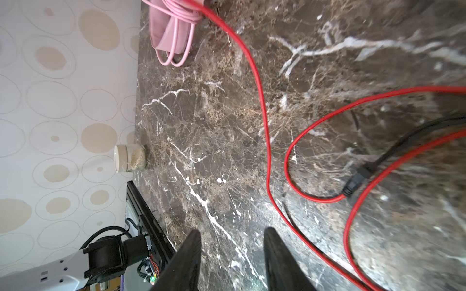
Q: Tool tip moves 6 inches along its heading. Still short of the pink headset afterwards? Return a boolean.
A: True
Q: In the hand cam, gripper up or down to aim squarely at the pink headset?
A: up
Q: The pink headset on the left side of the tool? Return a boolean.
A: True
